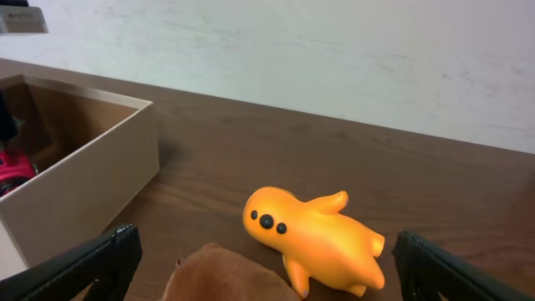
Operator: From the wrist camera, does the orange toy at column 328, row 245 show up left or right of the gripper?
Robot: I'd say right.
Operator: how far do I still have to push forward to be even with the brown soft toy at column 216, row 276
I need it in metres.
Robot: 0.066 m along the approach axis.
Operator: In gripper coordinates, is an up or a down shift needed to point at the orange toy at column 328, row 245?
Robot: In the gripper's own frame, pointing straight at the orange toy at column 328, row 245 requires the gripper to move down.
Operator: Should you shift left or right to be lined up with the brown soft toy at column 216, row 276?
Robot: Left, as far as I can tell.
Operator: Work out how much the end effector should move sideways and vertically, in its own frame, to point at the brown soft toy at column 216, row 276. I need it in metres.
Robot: It's 0.035 m to the left and 0.091 m down in the gripper's frame.
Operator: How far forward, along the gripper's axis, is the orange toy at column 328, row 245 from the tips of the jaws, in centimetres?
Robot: Estimated 10.8 cm.
